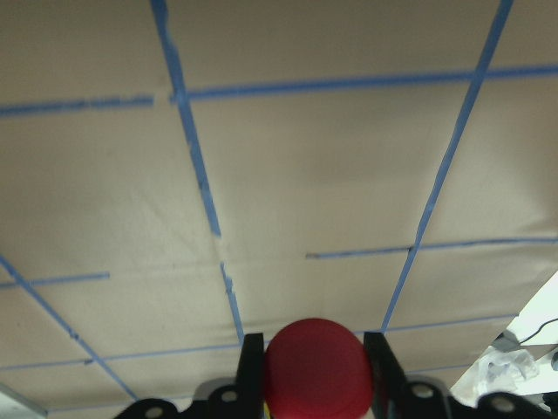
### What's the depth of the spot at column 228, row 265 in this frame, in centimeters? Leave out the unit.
49.9

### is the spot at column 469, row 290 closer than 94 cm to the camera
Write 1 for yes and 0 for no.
1

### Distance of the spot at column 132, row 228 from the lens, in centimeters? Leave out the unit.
42.7

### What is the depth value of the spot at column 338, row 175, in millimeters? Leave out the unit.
399

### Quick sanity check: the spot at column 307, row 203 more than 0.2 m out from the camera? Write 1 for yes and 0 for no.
1

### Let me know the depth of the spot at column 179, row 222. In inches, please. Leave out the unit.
16.8

